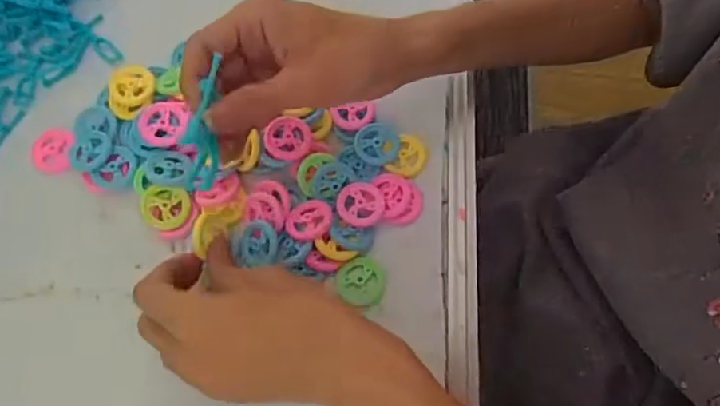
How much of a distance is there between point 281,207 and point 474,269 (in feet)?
0.422

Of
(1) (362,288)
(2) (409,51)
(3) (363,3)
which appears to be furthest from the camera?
(3) (363,3)

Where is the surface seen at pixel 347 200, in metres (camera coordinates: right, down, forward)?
(-0.008, -0.002, 0.361)

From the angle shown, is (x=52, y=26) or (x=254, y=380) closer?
(x=254, y=380)

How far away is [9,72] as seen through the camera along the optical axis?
1.331 ft

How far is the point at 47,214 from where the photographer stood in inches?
14.67

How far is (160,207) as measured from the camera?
363mm

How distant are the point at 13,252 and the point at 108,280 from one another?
6.5cm

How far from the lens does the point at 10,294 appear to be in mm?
359

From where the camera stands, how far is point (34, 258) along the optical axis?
36.6 cm

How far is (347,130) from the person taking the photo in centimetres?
38.6

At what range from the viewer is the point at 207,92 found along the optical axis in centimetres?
28.0

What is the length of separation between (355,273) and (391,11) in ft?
0.703

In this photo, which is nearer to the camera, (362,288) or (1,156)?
(362,288)

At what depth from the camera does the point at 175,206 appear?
36.6cm

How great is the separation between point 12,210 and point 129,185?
7.9cm

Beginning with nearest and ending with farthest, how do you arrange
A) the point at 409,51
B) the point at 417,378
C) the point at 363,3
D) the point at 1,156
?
1. the point at 417,378
2. the point at 409,51
3. the point at 1,156
4. the point at 363,3

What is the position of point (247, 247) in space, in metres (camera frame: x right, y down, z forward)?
(-0.070, 0.028, 0.361)

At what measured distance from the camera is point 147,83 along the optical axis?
39.1cm

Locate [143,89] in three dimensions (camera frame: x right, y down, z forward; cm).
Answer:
(-14.5, -7.5, 38.8)

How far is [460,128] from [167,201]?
194mm

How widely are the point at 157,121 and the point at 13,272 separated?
0.129m
